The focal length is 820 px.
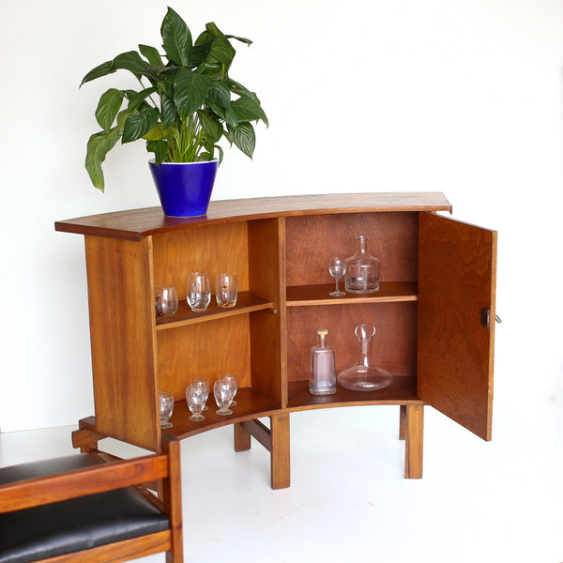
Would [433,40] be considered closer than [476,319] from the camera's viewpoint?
No

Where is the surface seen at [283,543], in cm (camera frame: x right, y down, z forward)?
(1, 96, 298)

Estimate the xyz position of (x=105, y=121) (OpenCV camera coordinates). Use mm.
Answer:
(-626, -569, 2900)

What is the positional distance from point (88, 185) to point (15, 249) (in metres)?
0.48

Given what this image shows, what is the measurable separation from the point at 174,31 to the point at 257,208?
0.74 metres

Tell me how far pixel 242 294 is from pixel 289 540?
1027mm

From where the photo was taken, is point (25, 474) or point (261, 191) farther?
point (261, 191)

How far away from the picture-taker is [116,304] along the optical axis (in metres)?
2.89

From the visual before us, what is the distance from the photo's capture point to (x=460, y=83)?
4.36 meters

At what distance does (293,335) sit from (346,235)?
1.66ft

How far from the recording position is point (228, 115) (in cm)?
291

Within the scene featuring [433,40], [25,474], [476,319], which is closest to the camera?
[25,474]

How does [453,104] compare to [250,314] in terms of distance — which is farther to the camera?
[453,104]

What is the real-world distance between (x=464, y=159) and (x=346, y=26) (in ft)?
3.12

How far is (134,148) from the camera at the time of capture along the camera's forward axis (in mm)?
4145

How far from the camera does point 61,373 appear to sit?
4281 millimetres

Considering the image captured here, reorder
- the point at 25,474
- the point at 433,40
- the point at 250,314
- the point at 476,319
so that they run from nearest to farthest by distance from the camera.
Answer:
the point at 25,474
the point at 476,319
the point at 250,314
the point at 433,40

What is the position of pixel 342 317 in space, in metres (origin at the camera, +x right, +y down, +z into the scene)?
(0.27, 0.16, 3.68)

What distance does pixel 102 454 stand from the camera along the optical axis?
2.67 metres

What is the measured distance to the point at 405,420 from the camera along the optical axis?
3.65 m

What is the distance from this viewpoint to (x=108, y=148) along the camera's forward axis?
295 cm

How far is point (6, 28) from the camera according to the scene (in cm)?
385

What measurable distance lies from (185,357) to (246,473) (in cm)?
58
